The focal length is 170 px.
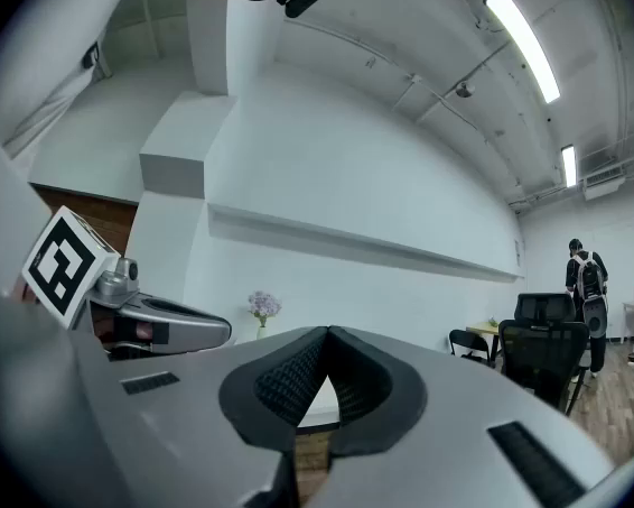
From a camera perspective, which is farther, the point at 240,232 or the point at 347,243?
the point at 347,243

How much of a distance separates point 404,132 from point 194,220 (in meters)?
2.044

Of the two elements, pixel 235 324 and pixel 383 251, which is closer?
pixel 235 324

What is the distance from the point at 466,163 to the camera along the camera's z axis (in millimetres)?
1859

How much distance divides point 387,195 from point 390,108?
4.209 ft

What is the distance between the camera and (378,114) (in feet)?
4.448

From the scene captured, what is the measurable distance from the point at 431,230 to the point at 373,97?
158.3 centimetres

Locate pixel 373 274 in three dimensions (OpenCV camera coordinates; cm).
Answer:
(42.7, 15.5, 124.0)

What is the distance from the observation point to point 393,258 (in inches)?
51.97

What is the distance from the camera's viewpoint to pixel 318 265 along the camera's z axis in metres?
1.127

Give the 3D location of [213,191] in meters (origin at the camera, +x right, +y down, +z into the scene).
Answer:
(-0.579, -0.341, 0.836)

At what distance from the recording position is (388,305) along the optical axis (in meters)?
1.240

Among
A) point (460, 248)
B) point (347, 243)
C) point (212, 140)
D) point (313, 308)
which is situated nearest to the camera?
point (212, 140)

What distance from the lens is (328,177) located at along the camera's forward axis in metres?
1.057

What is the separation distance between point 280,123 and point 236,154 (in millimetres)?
406

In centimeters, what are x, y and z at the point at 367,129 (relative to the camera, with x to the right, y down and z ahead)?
(44.5, -111.6, 126.6)

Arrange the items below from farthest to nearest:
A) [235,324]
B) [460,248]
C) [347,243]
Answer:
[460,248] → [347,243] → [235,324]

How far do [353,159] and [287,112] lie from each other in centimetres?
62.8

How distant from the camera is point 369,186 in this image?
3.760 feet

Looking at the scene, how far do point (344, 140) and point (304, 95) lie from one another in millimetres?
573

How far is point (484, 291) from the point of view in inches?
69.27

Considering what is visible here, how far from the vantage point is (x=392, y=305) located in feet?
4.107

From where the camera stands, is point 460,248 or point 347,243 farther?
point 460,248
